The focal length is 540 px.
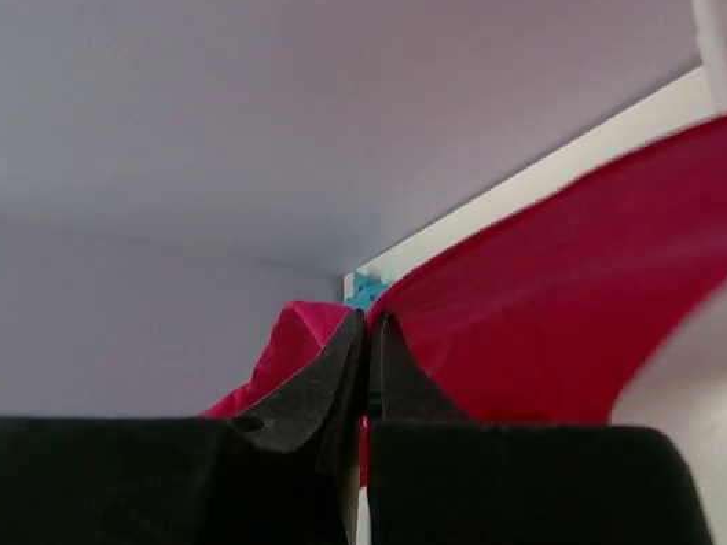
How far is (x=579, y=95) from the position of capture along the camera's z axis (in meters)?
0.619

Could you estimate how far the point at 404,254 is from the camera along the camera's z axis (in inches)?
38.87

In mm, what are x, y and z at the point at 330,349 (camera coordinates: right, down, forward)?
(-7, 16, 113)

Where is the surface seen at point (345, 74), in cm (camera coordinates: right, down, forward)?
(-1.9, -21.5, 58.0)

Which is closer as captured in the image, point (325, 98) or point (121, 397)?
point (325, 98)

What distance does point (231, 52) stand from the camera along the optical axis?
0.546 metres

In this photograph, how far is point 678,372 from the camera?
1.585 feet

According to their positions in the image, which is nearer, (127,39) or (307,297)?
(127,39)

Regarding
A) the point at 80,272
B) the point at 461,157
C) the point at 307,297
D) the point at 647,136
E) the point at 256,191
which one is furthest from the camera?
the point at 307,297

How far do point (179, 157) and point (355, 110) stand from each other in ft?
0.836

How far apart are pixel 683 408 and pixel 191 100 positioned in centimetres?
59.9

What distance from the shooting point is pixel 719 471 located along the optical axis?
1.490 feet

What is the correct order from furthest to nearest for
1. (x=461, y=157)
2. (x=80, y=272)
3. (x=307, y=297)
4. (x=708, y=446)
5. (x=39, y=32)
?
(x=307, y=297)
(x=80, y=272)
(x=461, y=157)
(x=39, y=32)
(x=708, y=446)

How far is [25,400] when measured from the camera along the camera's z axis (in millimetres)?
828

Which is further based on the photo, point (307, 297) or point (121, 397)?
point (307, 297)

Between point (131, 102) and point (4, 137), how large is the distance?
19.0cm

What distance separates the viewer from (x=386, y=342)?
0.116 meters

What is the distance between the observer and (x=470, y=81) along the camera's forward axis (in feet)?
1.944

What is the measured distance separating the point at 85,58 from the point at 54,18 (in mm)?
52

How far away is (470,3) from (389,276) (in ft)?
1.937

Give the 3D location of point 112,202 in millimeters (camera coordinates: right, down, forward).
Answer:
(-385, -108, 842)

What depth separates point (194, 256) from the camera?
3.391 feet

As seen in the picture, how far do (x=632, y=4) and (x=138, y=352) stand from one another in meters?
0.866
